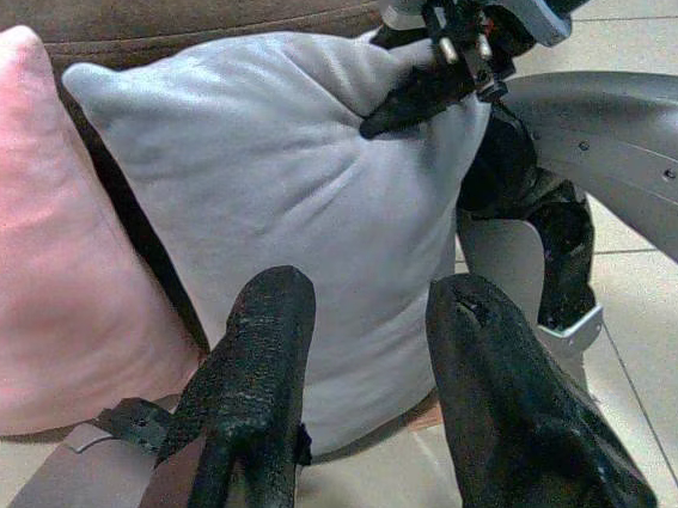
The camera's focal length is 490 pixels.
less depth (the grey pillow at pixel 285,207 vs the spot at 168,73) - The spot at 168,73
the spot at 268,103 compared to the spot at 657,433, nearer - The spot at 268,103
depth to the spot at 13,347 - 347 millimetres
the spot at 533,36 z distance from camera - 233 millimetres
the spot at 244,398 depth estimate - 62 millimetres
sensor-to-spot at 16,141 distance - 260 millimetres
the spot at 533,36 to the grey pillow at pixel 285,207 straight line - 155 millimetres
